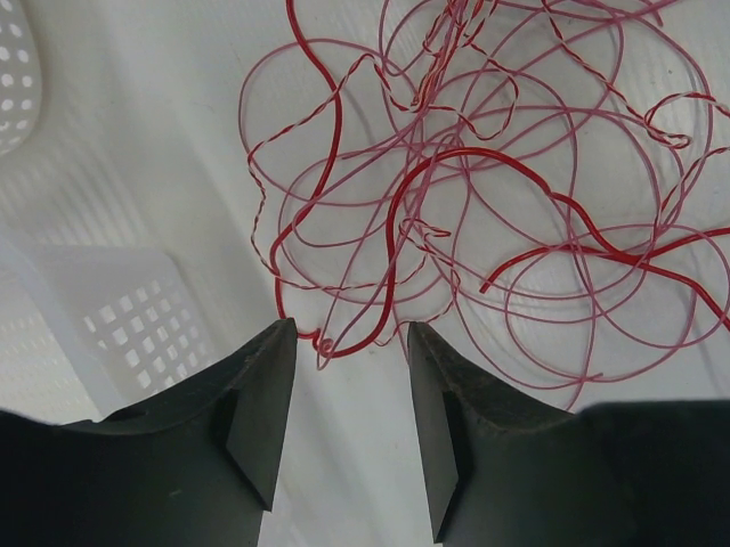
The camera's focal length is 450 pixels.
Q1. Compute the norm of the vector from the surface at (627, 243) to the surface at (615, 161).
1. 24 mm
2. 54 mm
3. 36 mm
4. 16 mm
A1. 3. 36 mm

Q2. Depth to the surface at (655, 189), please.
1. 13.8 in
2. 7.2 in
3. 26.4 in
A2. 2. 7.2 in

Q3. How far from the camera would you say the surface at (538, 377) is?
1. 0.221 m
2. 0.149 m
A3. 1. 0.221 m

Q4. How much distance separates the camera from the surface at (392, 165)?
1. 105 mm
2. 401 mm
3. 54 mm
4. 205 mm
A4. 4. 205 mm

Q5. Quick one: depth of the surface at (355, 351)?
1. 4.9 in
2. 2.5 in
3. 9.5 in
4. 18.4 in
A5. 3. 9.5 in

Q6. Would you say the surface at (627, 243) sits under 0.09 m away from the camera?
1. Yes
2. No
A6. 2. No

